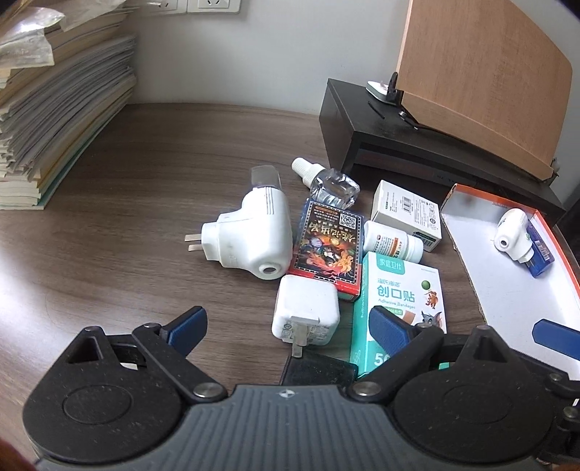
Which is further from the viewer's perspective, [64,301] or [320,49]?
[320,49]

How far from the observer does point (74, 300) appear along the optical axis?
16.6cm

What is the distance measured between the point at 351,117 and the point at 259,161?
0.119 meters

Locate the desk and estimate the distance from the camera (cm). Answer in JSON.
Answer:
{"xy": [144, 174], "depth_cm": 26.9}

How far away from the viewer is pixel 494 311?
0.227 metres

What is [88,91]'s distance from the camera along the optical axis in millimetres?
239

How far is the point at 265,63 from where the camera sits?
36.2 centimetres

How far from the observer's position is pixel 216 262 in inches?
8.46

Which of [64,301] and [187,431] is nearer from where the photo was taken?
[187,431]

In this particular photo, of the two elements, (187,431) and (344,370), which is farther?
(344,370)

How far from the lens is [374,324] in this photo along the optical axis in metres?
0.131

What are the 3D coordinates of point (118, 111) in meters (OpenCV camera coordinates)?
(-0.293, -0.235, 0.355)

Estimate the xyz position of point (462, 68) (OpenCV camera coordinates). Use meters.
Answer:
(0.231, -0.238, 0.244)

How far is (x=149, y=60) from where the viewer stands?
13.17 inches

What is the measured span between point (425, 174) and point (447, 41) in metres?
0.202

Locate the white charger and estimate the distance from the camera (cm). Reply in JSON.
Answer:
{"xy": [306, 315], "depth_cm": 16.0}

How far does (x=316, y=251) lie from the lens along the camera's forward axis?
0.703ft

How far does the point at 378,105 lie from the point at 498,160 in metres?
0.216

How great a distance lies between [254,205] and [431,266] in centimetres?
19.0
